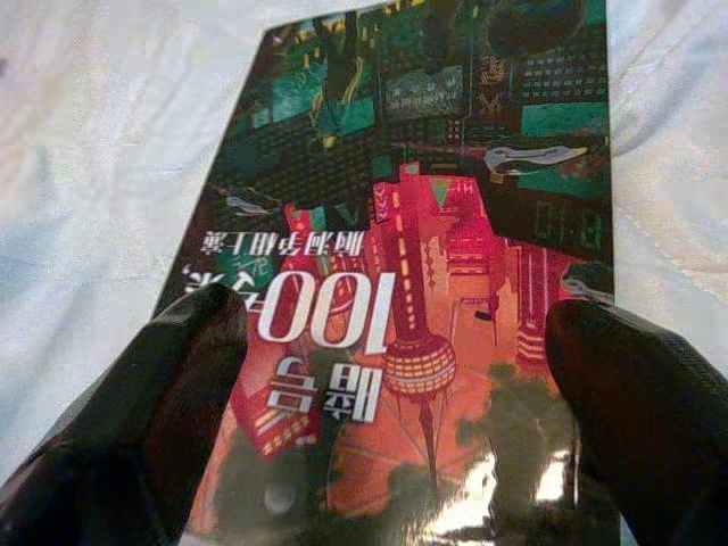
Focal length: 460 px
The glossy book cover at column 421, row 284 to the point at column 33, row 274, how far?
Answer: 18.4 centimetres
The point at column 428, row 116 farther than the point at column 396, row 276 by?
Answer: 2.4 centimetres
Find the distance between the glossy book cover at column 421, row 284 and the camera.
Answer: 12.7 centimetres
